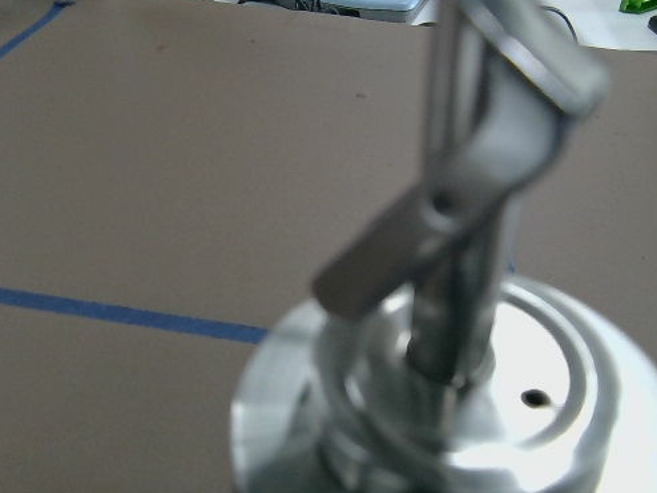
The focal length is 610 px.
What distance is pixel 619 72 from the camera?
536mm

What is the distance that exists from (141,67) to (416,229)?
0.449 metres

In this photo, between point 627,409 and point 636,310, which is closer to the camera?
point 627,409

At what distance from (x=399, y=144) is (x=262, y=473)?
13.06 inches

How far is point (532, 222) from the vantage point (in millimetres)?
372

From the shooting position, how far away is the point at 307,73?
19.94 inches

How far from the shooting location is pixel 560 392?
125 mm

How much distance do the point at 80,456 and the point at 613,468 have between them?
20.2 centimetres

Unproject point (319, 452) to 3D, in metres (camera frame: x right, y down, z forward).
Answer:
(-0.002, 0.044, 0.130)

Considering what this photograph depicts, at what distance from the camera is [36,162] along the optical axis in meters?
0.397

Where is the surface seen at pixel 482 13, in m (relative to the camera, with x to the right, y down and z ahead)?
(0.024, -0.036, 0.095)

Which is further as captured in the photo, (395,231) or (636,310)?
(636,310)

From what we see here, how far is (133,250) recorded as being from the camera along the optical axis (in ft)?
1.111

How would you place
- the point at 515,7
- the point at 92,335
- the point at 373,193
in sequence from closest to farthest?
the point at 515,7 < the point at 92,335 < the point at 373,193

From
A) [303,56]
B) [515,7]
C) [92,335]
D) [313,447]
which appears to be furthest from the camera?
[303,56]

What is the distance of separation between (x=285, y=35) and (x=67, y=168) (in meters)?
0.252

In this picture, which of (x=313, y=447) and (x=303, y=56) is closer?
(x=313, y=447)

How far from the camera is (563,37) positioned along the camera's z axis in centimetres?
9.6

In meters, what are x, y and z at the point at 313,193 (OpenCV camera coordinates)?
(-0.009, -0.033, 0.385)

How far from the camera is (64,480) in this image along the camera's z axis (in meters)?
0.239

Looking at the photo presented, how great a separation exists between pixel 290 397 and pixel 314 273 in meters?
0.174

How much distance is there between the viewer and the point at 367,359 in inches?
5.23
